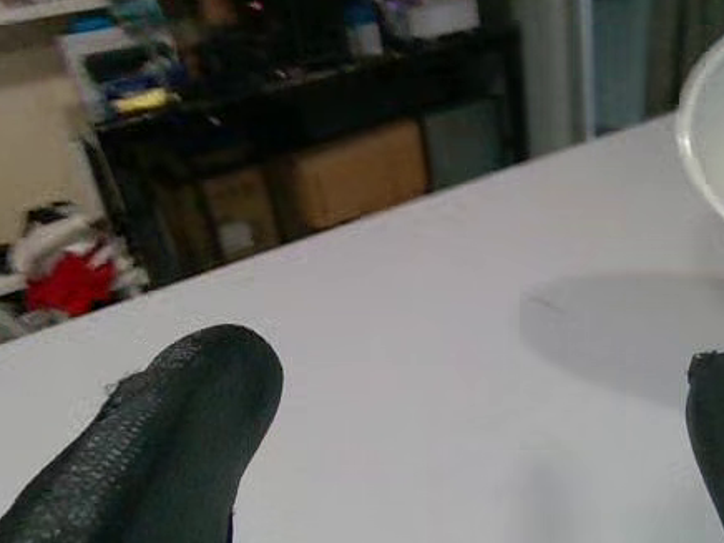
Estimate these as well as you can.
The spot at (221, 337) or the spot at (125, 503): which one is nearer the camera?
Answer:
The spot at (125, 503).
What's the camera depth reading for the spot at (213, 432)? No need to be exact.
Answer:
~8 centimeters.
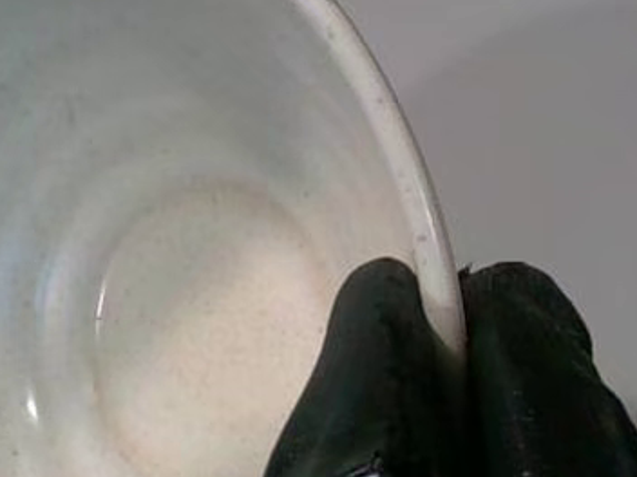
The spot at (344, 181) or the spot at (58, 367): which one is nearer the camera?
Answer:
The spot at (344, 181).
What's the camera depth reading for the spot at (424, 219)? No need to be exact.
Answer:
~8 centimeters.
